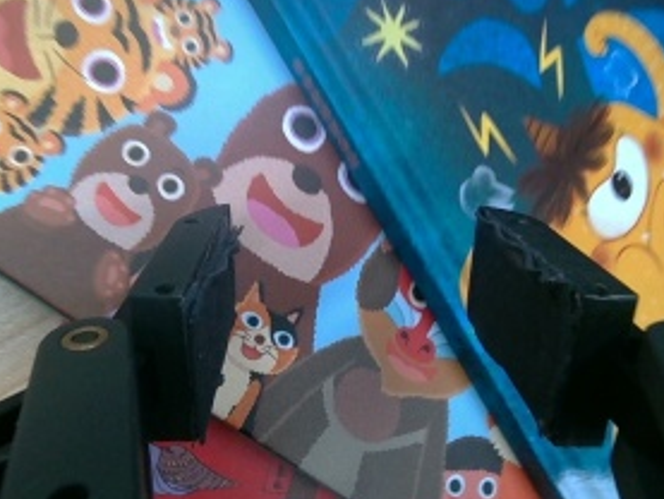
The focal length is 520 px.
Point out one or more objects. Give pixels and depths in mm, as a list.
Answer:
- blue book [562, 94]: 152 mm

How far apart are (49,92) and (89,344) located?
0.204 ft

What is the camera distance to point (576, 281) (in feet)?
0.242

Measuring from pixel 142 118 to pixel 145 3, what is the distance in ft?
0.089

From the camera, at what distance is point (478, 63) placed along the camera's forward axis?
0.140 meters

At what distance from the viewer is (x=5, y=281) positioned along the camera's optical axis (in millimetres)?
112

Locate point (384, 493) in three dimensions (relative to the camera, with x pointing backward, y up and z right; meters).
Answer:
(-0.120, -0.055, 0.012)

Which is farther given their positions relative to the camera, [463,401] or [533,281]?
[463,401]

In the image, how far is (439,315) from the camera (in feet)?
0.426

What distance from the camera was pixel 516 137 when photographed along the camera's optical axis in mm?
142

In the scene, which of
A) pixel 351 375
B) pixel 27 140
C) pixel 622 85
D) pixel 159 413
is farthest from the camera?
pixel 622 85

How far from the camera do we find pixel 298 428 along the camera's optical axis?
0.372 ft

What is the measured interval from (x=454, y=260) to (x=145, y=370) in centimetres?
8.0

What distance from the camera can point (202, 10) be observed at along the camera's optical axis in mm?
118

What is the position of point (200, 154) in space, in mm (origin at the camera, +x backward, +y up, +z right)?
(-113, 21, -29)

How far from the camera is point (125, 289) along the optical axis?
10.2cm

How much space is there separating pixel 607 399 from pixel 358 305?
5.8cm

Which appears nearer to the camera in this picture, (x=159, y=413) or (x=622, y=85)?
(x=159, y=413)
